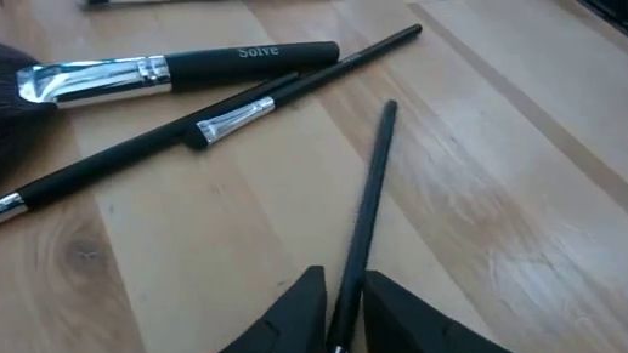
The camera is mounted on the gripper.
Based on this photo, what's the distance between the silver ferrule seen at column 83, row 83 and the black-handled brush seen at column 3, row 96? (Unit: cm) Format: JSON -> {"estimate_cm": 2.0}
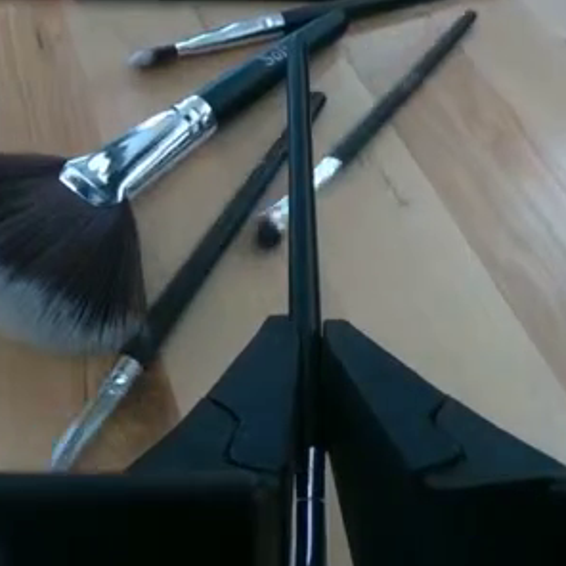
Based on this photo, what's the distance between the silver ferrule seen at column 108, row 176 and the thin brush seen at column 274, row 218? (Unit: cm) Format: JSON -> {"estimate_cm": 4.4}
